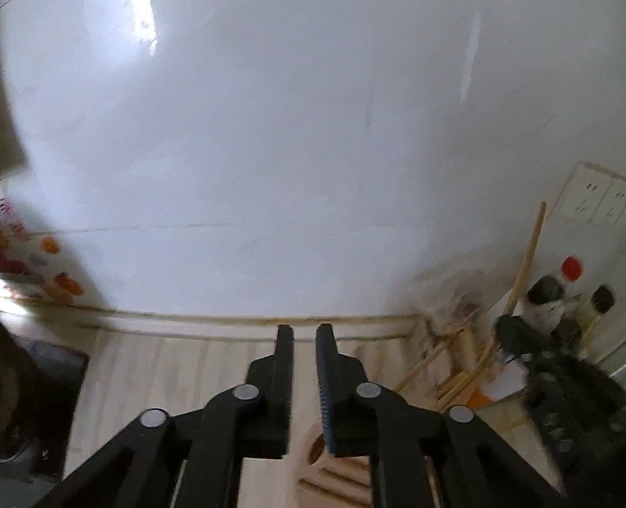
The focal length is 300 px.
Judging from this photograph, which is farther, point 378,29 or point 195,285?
point 195,285

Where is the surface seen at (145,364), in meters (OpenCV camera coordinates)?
(-0.281, 0.188, 0.428)

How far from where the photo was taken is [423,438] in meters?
0.064

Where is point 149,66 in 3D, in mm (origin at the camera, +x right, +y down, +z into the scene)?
(-128, -151, 180)

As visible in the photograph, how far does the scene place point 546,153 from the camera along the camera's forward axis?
0.791ft

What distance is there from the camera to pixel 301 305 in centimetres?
43.1

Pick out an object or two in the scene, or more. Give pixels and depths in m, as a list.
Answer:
- round wooden utensil holder (331, 495): 0.167 m

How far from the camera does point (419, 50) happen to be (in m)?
0.184

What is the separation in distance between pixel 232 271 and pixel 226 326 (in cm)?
12.9

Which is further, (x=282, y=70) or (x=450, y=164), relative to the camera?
(x=450, y=164)

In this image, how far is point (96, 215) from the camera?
28.8 centimetres

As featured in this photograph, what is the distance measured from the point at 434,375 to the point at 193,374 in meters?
0.362

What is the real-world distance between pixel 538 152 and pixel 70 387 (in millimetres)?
773

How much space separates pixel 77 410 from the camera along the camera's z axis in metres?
0.345

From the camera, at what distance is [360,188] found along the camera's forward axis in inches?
11.17

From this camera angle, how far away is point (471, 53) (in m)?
0.179

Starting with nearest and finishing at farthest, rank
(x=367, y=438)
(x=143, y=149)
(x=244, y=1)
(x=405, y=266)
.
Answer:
(x=367, y=438) → (x=244, y=1) → (x=143, y=149) → (x=405, y=266)

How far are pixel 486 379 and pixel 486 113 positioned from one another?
0.303m
